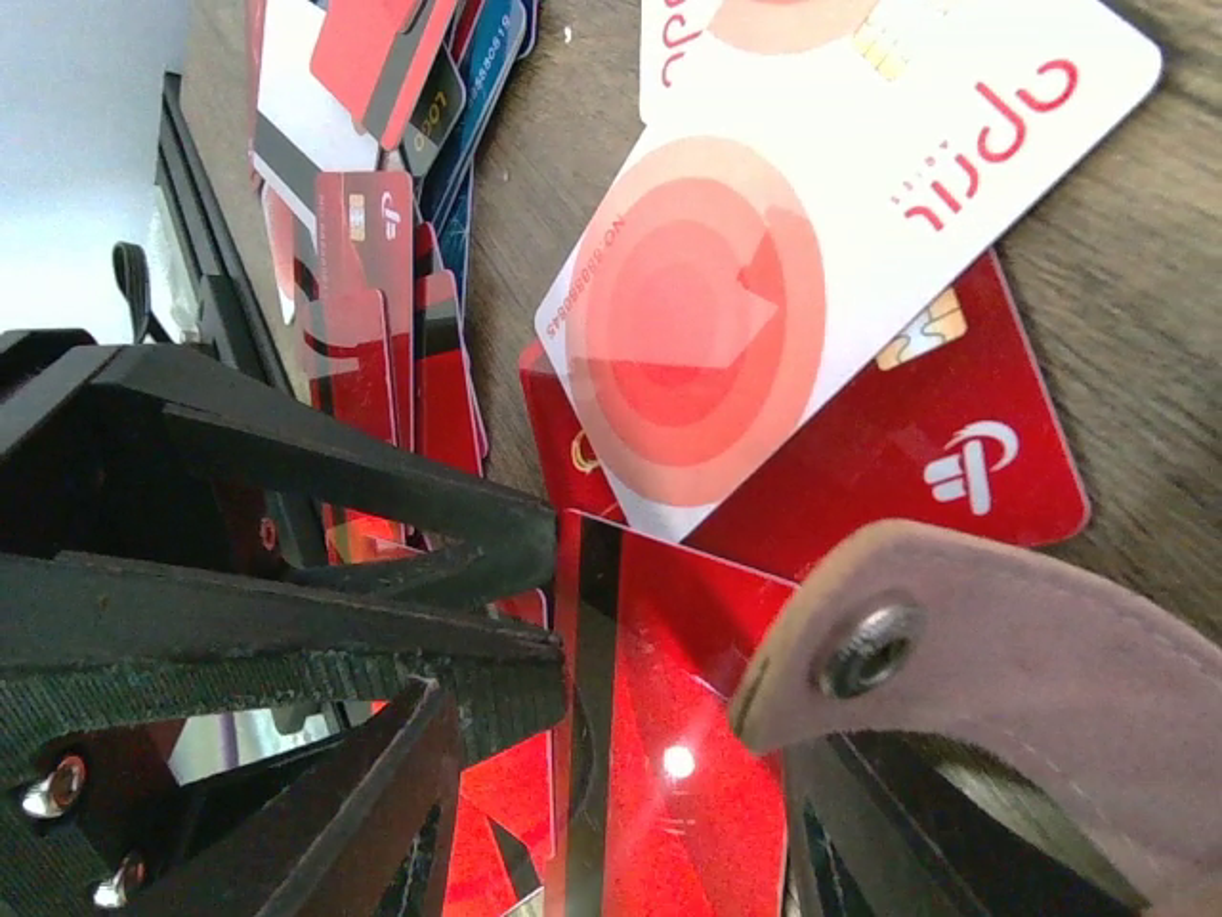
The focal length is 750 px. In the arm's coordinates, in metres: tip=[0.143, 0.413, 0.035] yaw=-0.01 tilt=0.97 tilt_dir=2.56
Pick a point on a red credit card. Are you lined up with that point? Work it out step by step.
Red credit card: at (944, 438)
Spot straight below the gripper: (726, 698)
Gap right in the image ≈ 0.034 m
Gap up in the image ≈ 0.036 m
Image right, in the arm's axes = (cos(yaw), sin(yaw)) = (cos(-0.01), sin(-0.01)) = (1.000, -0.010)
Image up, in the arm's axes = (-sin(yaw), cos(yaw)) = (0.010, 1.000)
Move = gap right × image right + gap up × image up = 0.034 × (1.000, -0.010) + 0.036 × (0.010, 1.000) = (0.034, 0.036) m
Goal = tip + move = (0.143, 0.413) + (0.034, 0.036) = (0.177, 0.449) m
Length of the move = √(0.034² + 0.036²) = 0.050 m
Lined up (within 0.02 m)? 0.050 ≥ 0.02, so no
